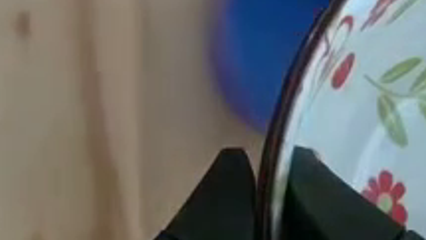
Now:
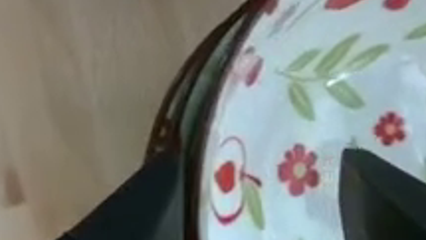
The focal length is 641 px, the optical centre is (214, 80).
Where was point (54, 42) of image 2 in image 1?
[95, 140]
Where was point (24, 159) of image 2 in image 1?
[54, 235]
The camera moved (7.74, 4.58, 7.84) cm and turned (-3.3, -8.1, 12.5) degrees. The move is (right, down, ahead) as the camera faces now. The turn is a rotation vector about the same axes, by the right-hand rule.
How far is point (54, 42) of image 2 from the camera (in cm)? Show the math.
Same point in image 1: (95, 140)
Lens distortion: small
Without the rotation = (95, 140) rotated by (3.3, 8.1, -12.5) degrees = (198, 117)
Shift in x = 198 - 54 = 144 px
Pixels from centre = 198 - 214 = -16 px
Depth = (focal length × move right - pixels from centre × move ahead) / shift = (641 × 7.74 - (-16) × 7.84) / 144 = (4961.34 - (-125.44)) / 144 = 5086.78 / 144 = 35.3 cm
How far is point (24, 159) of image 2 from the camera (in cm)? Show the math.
Same point in image 1: (54, 235)
Lens distortion: small
Without the rotation = (54, 235) rotated by (3.3, 8.1, -12.5) degrees = (180, 214)
Shift in x = 180 - 24 = 156 px
Pixels from centre = 180 - 214 = -34 px
Depth = (focal length × move right - pixels from centre × move ahead) / shift = (641 × 7.74 - (-34) × 7.84) / 156 = (4961.34 - (-266.56)) / 156 = 5227.9 / 156 = 33.5 cm
